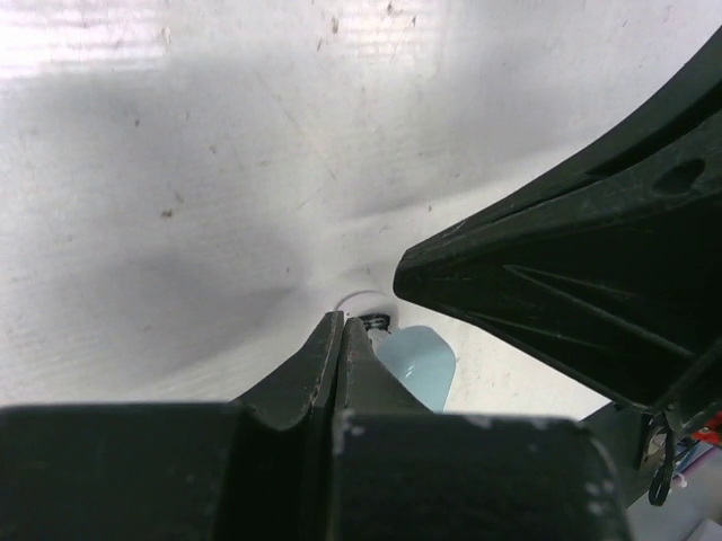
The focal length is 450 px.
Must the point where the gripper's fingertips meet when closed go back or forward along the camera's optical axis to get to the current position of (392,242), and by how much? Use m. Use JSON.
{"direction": "forward", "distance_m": 0.043}

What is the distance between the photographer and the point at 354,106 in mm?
164

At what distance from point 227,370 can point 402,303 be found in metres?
0.083

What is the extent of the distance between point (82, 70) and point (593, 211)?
0.137m

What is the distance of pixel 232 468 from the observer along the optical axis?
0.037 meters

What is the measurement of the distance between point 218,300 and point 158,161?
2.04 inches

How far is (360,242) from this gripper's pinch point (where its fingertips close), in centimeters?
4.7

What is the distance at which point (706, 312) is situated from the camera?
0.101 meters

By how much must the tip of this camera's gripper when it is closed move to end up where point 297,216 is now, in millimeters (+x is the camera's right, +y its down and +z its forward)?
(-18, -39, 17)

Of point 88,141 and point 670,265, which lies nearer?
point 670,265

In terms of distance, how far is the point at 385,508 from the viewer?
0.029 metres

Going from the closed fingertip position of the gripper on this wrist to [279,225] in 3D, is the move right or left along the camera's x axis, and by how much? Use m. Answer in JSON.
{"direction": "left", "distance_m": 0.024}

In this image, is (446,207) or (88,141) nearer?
(88,141)

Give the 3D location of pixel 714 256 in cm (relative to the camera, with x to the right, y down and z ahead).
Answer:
(7.8, -0.4, 9.6)

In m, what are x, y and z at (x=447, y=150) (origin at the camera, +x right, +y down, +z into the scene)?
(0.038, -0.054, 0.192)

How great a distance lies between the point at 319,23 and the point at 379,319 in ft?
0.391

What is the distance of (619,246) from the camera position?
4.01 inches

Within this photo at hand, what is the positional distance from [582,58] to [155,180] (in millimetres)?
206

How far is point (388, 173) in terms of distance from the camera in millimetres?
180

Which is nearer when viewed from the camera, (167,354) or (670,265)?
(670,265)

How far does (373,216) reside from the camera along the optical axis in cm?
18.4

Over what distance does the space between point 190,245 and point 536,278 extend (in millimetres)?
110

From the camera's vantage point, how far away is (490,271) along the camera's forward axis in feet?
0.400

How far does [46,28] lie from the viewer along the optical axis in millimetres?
114

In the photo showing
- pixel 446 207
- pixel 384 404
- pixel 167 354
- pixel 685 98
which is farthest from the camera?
pixel 446 207

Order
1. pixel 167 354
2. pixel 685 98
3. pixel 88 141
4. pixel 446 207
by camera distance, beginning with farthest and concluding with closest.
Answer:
pixel 446 207
pixel 167 354
pixel 88 141
pixel 685 98

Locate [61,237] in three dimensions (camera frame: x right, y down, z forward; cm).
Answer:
(-8.8, -1.1, 13.0)
